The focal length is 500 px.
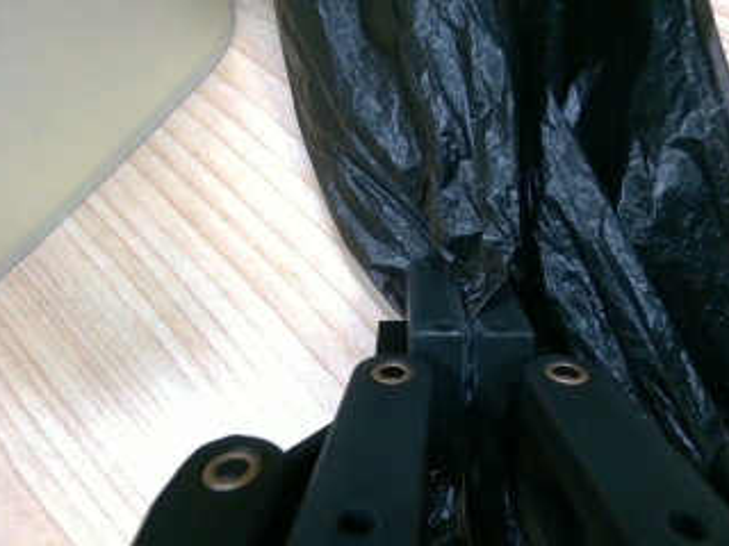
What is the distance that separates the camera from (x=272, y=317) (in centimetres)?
11.8

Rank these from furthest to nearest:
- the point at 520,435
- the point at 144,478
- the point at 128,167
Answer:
the point at 128,167 → the point at 144,478 → the point at 520,435

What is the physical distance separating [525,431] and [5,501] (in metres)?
0.116

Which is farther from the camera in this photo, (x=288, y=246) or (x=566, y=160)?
(x=288, y=246)

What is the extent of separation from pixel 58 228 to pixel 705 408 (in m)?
0.150

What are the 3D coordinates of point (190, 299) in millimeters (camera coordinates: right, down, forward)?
(-42, 6, 122)

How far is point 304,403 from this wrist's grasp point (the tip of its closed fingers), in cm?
3.8

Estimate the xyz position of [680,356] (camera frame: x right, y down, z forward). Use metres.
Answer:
(0.054, 0.014, 0.081)

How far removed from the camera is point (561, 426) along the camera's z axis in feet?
0.196

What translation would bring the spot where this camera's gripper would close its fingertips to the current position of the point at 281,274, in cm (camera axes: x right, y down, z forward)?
(-3.7, -0.6, 0.9)

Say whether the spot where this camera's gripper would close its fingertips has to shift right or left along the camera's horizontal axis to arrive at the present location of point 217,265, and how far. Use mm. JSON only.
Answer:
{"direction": "left", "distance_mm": 53}

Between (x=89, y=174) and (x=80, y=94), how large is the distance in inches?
0.87

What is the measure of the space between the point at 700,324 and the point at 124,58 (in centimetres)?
13.1

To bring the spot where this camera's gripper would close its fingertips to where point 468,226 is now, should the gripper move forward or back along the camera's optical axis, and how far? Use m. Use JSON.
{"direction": "back", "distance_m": 0.025}

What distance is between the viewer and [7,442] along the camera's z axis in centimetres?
12.0

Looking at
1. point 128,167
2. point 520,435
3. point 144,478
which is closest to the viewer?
point 520,435

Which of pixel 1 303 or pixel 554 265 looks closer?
pixel 554 265

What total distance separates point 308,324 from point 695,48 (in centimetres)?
9.4

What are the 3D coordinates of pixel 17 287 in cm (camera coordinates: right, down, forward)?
(-8.6, 0.4, 13.0)

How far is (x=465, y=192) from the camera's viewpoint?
0.087 metres

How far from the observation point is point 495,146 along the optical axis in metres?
0.086

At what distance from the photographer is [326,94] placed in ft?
0.328

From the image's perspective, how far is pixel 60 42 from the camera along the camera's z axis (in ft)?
0.337

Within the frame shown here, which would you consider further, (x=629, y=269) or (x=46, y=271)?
(x=46, y=271)

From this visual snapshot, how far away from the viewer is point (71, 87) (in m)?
0.111

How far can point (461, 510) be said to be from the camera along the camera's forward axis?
0.080 metres

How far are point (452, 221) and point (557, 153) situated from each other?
0.023m
